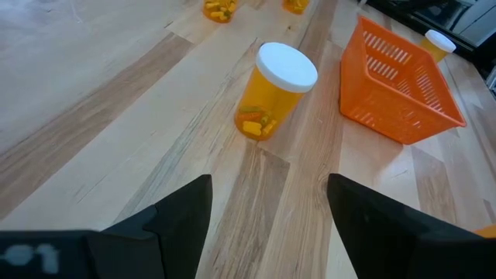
<question>Still short of the pill bottle near (283, 78) after the jaws advance 3 centimeters straight ahead? Answer in JSON.</question>
<answer>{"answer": true}</answer>
<question>What's the approach distance from the fingertips to the orange basket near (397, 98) in centimeters? Answer in JSON.</question>
<answer>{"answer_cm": 13.9}</answer>
<question>How far left or right should I steer the arm to line up with the pill bottle near (283, 78) in centimeters? Answer in JSON. Use signs: + is right.</question>
<answer>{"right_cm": 1.1}</answer>
